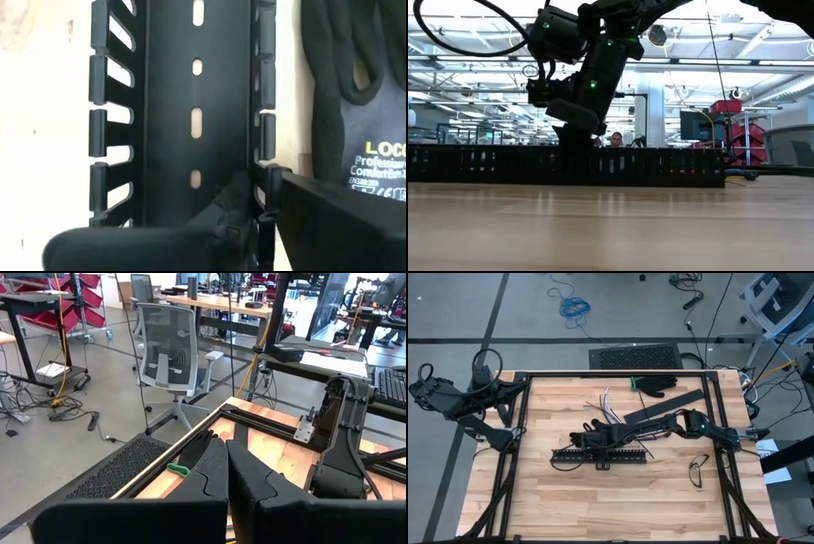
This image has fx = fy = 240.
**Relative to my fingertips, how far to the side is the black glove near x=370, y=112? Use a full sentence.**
The lateral shift required before the jaws line up with the black glove near x=370, y=112 is 1.8 in right.

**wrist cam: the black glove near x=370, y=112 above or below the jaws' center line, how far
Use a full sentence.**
To line the gripper up with the black glove near x=370, y=112 in its own frame, it must move 1.2 in up.

